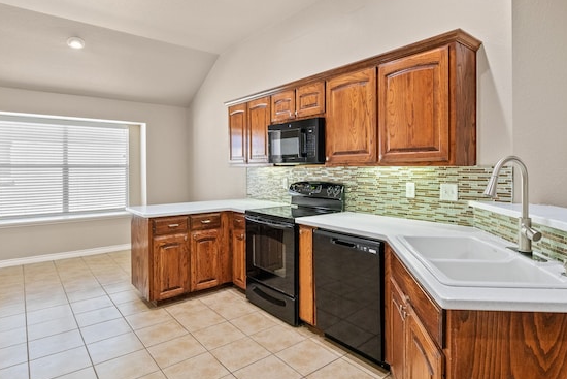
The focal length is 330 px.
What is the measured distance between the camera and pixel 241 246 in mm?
3493

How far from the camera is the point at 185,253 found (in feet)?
11.3

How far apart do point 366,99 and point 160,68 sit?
11.5 feet

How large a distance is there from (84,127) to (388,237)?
5089 millimetres

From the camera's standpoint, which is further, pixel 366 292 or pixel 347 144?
pixel 347 144

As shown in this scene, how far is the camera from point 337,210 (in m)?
3.07

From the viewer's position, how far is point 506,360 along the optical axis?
109 cm

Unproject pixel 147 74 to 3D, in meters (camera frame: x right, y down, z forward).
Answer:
(-1.93, -1.64, 4.84)

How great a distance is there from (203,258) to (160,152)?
9.27 feet

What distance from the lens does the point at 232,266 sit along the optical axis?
370 cm

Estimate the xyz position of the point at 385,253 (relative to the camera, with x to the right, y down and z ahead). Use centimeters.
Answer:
(63, 40, 205)

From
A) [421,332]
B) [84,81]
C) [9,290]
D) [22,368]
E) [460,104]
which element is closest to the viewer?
[421,332]

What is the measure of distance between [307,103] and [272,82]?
1130mm

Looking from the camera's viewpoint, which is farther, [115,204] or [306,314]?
[115,204]

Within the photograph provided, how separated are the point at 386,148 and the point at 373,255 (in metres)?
0.76

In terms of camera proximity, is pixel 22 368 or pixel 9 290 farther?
pixel 9 290

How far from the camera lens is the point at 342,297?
7.73ft

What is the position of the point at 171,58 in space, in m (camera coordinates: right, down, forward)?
(-1.54, -1.81, 4.65)

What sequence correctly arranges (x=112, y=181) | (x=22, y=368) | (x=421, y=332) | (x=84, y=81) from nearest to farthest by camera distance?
(x=421, y=332) → (x=22, y=368) → (x=84, y=81) → (x=112, y=181)

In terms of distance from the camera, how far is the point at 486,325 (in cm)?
110

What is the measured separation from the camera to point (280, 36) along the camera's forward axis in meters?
3.77

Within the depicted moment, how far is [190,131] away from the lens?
5861mm

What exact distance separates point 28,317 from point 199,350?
1795 mm
